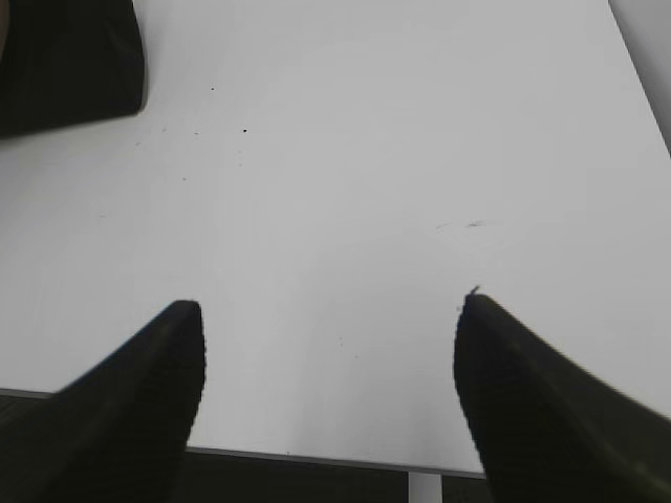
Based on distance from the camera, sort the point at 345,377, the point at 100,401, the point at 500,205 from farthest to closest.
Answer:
1. the point at 500,205
2. the point at 345,377
3. the point at 100,401

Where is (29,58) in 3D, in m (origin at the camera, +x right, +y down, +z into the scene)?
(-0.239, -0.135, 0.402)

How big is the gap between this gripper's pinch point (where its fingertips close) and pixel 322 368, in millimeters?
217

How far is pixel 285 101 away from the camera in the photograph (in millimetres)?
460

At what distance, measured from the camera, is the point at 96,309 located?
1.155ft

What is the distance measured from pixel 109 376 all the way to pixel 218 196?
1.078 ft

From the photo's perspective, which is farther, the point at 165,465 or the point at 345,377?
the point at 345,377

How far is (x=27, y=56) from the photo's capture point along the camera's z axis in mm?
400

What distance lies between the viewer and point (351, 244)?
379 millimetres

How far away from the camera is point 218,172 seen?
0.42 m

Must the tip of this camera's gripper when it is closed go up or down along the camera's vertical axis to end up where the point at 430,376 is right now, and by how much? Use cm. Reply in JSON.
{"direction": "down", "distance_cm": 6.6}

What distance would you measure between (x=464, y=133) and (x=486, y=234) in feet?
0.33

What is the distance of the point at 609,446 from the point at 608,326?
31.7cm

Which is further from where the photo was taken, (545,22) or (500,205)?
(545,22)

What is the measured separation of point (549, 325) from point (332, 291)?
0.15 meters

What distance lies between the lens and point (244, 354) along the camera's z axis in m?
0.33

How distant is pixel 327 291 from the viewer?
1.175 ft

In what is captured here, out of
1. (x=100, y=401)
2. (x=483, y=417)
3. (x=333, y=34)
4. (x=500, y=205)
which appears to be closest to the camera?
(x=100, y=401)

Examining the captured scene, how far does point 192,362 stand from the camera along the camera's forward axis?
0.358 feet

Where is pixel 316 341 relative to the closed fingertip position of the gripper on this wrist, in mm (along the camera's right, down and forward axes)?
(-13, 46, 217)

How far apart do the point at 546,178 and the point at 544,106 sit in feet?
0.27

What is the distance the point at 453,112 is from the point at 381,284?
0.600ft

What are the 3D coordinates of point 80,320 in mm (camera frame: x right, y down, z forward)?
(-173, 59, 348)

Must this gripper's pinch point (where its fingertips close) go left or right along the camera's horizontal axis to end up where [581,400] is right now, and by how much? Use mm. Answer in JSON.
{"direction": "right", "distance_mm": 38}

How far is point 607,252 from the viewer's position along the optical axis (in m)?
0.38

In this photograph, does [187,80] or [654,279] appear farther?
[187,80]

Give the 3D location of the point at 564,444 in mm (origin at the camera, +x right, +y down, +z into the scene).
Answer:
(32, 30, 73)
